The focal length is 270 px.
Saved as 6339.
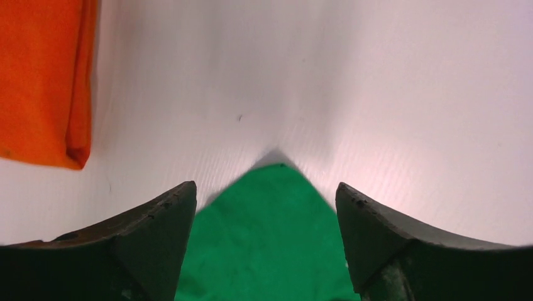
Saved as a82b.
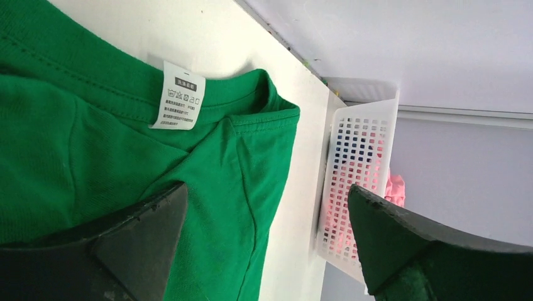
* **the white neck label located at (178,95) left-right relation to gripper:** left
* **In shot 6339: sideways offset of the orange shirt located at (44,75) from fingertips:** 5 inches to the left
